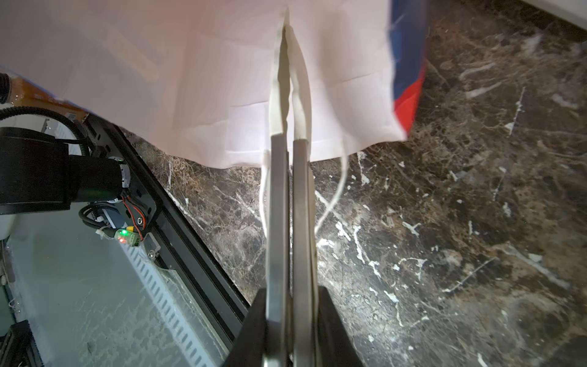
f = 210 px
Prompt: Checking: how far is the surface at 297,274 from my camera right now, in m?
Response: 0.076 m.

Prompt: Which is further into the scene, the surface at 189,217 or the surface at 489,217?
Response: The surface at 189,217, by depth.

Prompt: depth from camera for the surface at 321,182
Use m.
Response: Estimated at 0.215 m.

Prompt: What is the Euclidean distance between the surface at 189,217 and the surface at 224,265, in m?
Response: The distance is about 0.083 m.

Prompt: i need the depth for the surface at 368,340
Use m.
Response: Roughly 0.194 m from the viewpoint.

